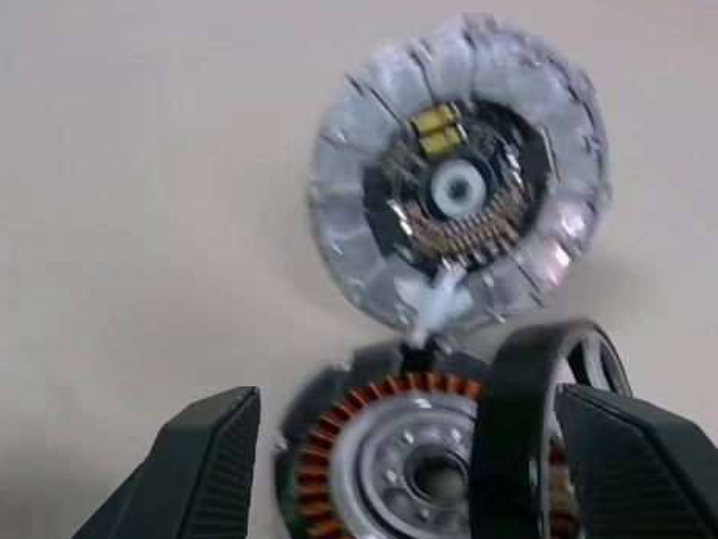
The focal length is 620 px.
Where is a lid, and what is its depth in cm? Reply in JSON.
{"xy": [461, 179], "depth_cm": 18.5}
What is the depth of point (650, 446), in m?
0.076
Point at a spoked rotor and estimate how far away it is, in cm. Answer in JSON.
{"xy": [538, 500], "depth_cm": 10.9}
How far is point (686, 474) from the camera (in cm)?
7.0
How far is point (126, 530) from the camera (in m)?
0.066
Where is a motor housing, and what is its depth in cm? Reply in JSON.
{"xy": [413, 524], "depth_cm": 15.8}
